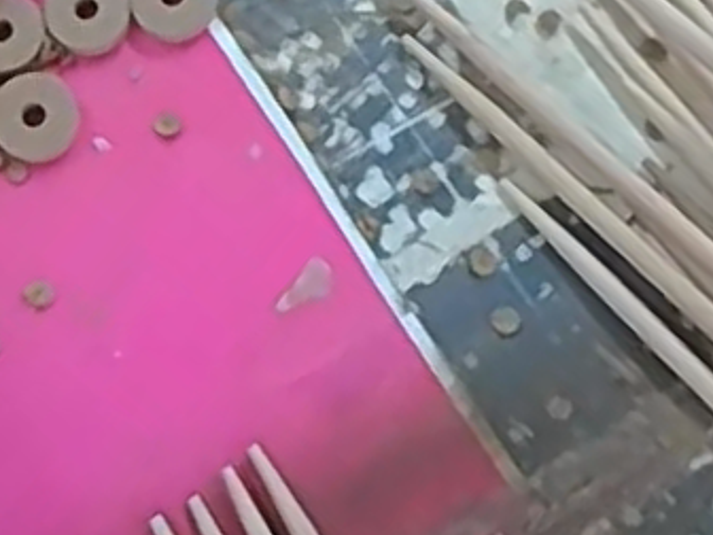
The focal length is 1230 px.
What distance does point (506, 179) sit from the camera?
1.683 feet

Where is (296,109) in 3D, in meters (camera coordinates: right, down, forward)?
(-0.025, -0.065, 0.503)

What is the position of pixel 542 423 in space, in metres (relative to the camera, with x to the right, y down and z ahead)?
(0.070, 0.059, 0.496)

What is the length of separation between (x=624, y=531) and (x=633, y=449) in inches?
1.21

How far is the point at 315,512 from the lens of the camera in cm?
47.2

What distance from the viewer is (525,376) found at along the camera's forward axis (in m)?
0.499

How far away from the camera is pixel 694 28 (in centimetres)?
52.7

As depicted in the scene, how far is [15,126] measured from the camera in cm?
47.9

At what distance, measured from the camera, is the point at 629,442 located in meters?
0.499

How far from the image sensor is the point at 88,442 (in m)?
0.463

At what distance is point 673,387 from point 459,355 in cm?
8.5

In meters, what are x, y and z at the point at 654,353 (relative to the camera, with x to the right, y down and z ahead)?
(0.115, 0.032, 0.508)

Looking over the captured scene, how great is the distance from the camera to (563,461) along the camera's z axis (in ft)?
1.617

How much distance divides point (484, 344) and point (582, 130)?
98 millimetres

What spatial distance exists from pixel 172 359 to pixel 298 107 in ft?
0.377

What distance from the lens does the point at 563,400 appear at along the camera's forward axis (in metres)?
0.499

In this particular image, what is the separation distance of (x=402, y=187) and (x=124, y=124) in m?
0.116

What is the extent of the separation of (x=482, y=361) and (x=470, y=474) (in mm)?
43
